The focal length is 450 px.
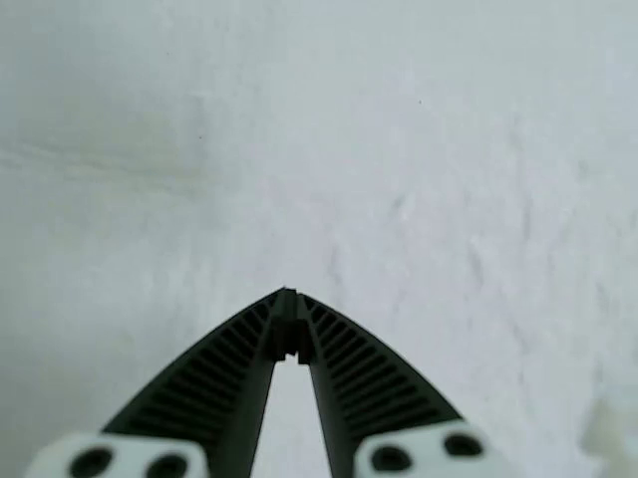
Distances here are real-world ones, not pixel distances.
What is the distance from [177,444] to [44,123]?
0.16 metres

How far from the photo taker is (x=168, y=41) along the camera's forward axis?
178 millimetres

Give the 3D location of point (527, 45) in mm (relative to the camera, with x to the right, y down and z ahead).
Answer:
(83, -77, 179)

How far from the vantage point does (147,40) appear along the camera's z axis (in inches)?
7.02

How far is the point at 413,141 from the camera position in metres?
0.18

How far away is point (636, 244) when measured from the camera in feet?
0.61

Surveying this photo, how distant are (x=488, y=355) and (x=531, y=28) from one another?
133 mm

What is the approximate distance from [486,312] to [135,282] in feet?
0.48

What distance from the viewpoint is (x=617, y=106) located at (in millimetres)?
181

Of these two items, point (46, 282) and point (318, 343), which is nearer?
point (318, 343)

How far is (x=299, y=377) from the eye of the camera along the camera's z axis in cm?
19.2

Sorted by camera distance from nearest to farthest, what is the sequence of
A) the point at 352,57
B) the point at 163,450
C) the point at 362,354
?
the point at 163,450 → the point at 362,354 → the point at 352,57

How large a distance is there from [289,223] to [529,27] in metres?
0.12

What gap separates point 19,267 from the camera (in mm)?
187

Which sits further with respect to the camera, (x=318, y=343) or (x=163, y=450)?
(x=318, y=343)

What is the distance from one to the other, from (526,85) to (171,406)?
0.567 feet

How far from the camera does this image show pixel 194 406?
0.09 metres

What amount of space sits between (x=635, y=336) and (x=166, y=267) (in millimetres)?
199

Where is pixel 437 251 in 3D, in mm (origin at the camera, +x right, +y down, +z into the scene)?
(49, 5, 186)

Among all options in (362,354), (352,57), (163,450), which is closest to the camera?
(163,450)

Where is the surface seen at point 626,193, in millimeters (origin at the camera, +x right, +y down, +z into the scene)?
(126, -19, 184)

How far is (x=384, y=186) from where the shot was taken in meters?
0.18

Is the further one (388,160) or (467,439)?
(388,160)
